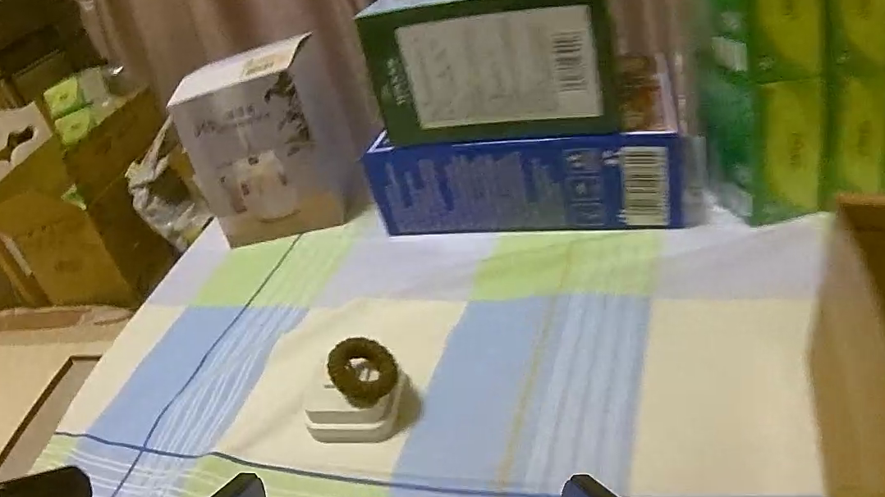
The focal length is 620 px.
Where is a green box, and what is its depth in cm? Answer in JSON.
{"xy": [486, 43], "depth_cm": 42.8}
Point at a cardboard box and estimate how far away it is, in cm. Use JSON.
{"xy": [253, 113], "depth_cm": 54.1}
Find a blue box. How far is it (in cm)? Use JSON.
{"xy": [641, 176], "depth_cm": 46.4}
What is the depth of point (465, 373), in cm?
42.9
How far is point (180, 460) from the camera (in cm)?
43.1
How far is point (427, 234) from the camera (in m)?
0.571
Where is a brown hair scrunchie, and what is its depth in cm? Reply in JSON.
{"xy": [358, 350], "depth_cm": 40.0}
